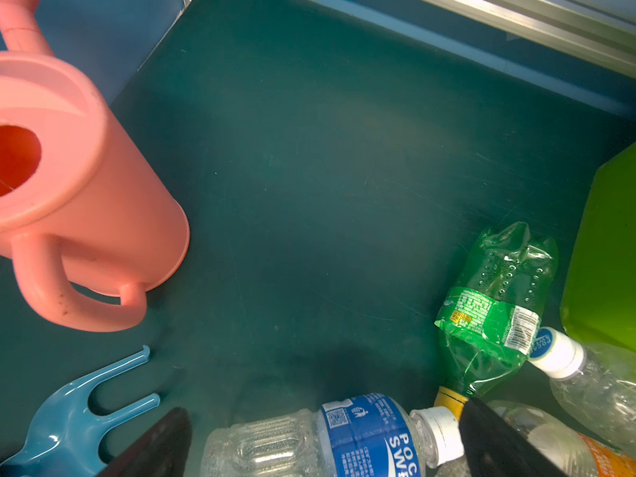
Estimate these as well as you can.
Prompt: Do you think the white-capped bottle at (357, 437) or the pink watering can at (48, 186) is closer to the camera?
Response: the pink watering can

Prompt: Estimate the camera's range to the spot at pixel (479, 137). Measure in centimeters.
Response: 31.4 cm

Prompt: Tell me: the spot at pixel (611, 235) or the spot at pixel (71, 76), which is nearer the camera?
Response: the spot at pixel (71, 76)

